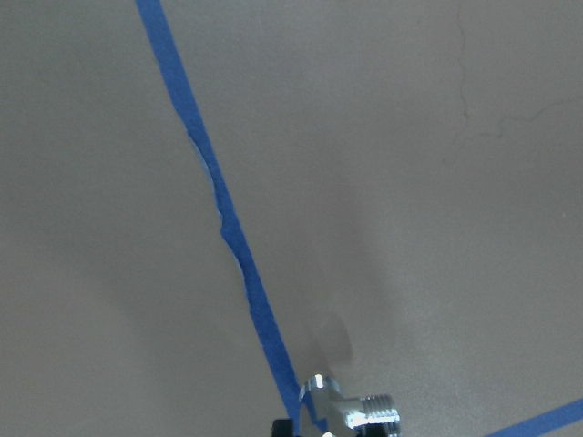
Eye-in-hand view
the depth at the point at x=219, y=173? 19.1 cm.
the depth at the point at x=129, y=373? 19.5 cm.
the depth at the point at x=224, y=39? 18.7 cm.
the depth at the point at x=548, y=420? 21.0 cm.
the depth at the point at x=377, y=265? 19.9 cm.
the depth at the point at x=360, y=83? 19.2 cm.
